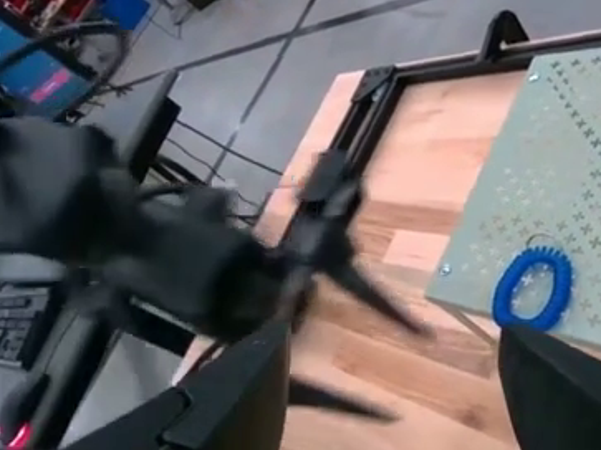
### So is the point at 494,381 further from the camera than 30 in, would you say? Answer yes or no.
no

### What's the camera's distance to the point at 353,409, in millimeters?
276 mm

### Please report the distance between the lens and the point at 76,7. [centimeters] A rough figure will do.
555 cm

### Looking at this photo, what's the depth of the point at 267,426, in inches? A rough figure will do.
3 in

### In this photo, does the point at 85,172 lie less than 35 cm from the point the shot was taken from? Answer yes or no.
yes

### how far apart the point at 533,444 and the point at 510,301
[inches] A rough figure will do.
10 in

